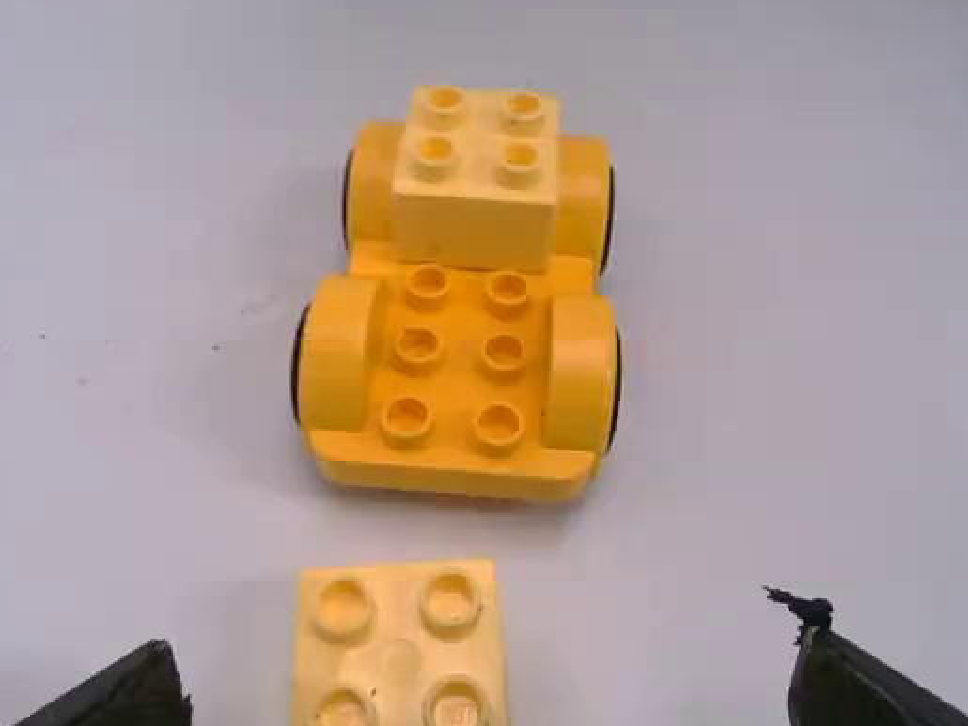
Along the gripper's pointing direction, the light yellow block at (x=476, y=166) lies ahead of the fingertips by 3.1 in.
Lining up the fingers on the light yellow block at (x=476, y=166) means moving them 0.1 in to the left and 2.1 in up.
